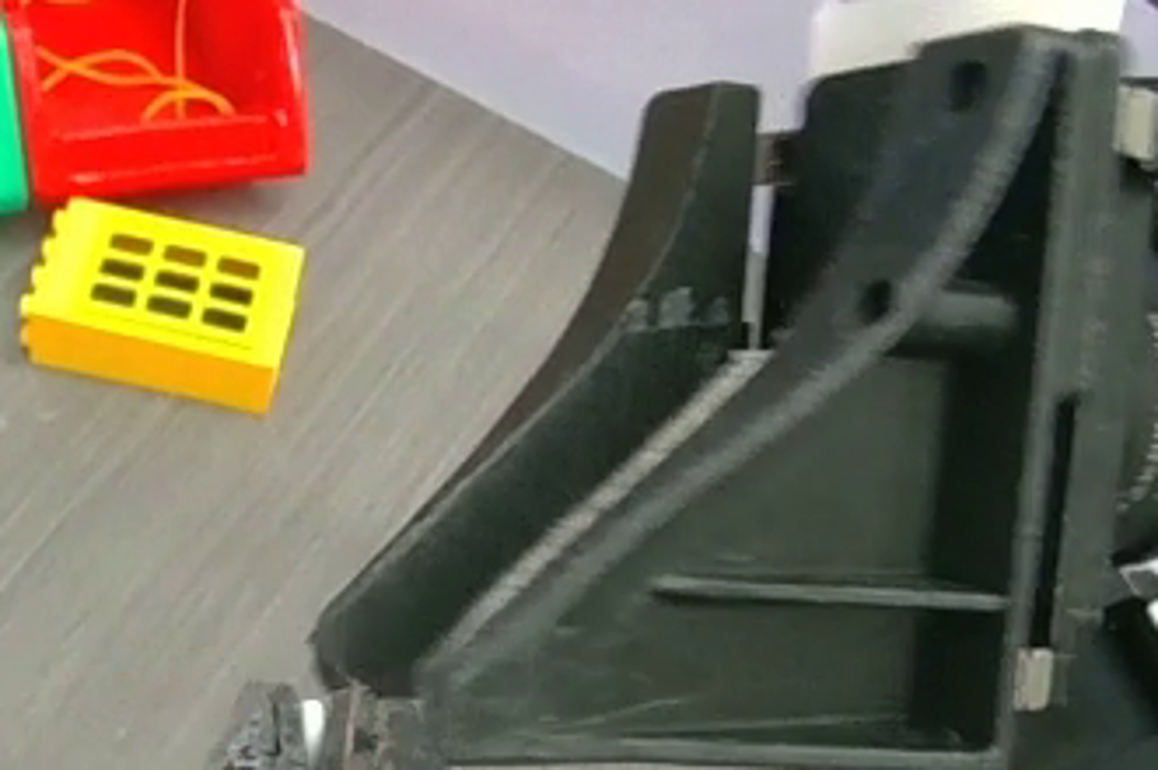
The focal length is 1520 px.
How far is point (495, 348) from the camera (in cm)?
64.9
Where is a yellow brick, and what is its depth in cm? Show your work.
Location: (162, 295)
Endpoints: (35, 276), (288, 331)
Span in pixels = √((288 − 35)² + (331 − 276)²) = 259 px
True span ≈ 10.0 cm
Depth = focal length × true span / span in pixels = 1520 × 10.0 / 259 = 58.7 cm
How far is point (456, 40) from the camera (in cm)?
77.3
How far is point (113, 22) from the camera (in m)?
0.712
